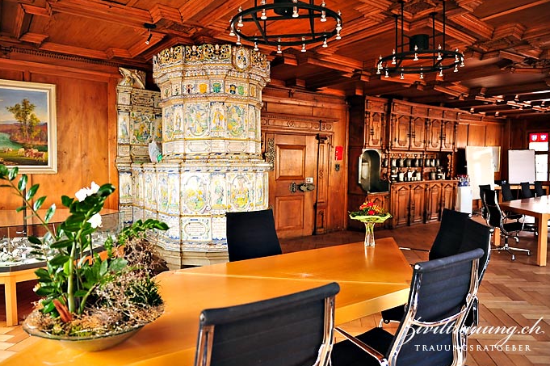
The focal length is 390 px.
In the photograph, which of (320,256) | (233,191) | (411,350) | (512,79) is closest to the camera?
(411,350)

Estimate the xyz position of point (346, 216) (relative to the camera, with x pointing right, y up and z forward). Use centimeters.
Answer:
(162, -74, 877)

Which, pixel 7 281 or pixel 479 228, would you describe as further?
pixel 7 281

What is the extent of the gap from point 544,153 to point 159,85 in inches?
494

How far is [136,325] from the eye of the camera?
1.39 metres

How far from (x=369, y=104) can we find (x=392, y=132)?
0.96m

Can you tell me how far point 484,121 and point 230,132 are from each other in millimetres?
10315

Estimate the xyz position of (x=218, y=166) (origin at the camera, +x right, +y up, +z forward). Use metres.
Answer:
(-0.77, 0.22, 5.30)

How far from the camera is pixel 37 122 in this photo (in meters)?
5.52

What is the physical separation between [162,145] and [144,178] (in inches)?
23.0

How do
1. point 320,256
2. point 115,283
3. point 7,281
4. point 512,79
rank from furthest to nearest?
1. point 512,79
2. point 7,281
3. point 320,256
4. point 115,283

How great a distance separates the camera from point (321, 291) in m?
1.27

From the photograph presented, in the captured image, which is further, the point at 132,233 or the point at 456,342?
the point at 456,342

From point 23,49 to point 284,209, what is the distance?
4932mm

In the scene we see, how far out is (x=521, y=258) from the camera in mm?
6157

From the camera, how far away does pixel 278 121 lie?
24.2 ft

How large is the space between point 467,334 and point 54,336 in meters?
2.07

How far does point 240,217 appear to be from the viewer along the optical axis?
3.06 metres

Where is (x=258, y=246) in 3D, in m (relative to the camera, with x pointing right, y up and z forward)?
(-0.13, -0.50, 3.06)

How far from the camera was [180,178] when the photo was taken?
17.6 feet

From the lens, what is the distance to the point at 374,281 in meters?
2.30

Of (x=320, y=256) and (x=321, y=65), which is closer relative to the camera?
(x=320, y=256)

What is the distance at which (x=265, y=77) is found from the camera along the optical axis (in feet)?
19.1
